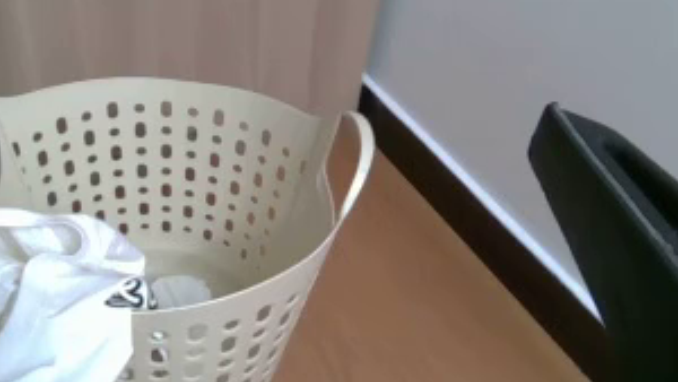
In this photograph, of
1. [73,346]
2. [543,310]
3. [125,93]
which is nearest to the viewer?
[73,346]

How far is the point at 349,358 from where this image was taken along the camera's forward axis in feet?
3.364

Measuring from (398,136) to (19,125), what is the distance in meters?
0.691

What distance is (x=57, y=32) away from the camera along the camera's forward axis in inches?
38.61

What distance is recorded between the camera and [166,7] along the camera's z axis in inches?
41.94

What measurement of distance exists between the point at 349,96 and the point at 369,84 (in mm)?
41

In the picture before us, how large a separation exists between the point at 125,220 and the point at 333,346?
0.338 metres

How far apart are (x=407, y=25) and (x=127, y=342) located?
791 millimetres

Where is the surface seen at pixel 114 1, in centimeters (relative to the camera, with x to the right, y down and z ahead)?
(-31.8, -26.9, 100.8)

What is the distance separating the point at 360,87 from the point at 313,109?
0.308 ft

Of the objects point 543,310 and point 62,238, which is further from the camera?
point 543,310

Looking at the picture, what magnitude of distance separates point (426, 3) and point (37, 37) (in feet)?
1.935

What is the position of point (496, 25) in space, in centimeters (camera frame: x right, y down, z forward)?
(21.2, -22.7, 106.2)

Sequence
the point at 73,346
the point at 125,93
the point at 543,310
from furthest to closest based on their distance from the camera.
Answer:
the point at 543,310
the point at 125,93
the point at 73,346

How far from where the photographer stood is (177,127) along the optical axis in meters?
0.945

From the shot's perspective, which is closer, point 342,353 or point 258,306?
point 258,306

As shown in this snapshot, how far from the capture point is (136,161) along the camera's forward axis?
0.961 metres

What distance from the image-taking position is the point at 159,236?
1.044 m

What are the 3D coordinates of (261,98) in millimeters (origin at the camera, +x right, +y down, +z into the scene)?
(-96, -112, 903)

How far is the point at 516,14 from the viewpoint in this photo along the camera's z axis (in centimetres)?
102.3

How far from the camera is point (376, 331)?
3.501 ft

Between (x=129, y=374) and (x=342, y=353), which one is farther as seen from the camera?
(x=342, y=353)

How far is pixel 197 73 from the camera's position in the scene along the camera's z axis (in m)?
1.180
